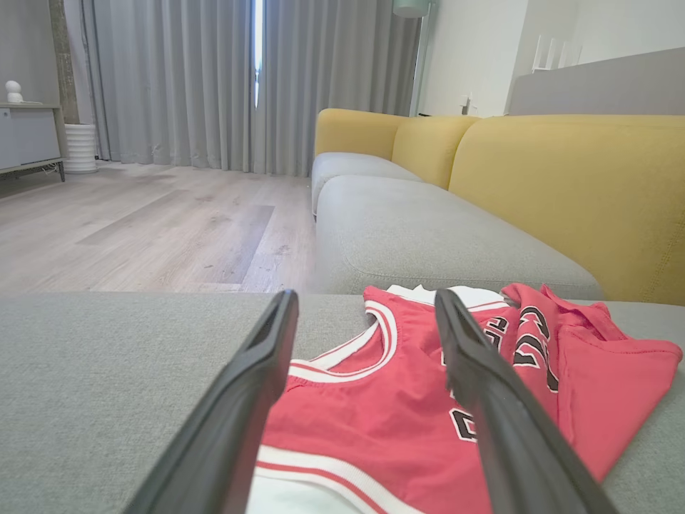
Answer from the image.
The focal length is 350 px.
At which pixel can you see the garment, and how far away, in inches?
column 392, row 400, 9.0 inches
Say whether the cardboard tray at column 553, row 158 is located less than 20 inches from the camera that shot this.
Not found.
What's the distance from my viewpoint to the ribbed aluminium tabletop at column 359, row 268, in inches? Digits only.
Not in this picture.
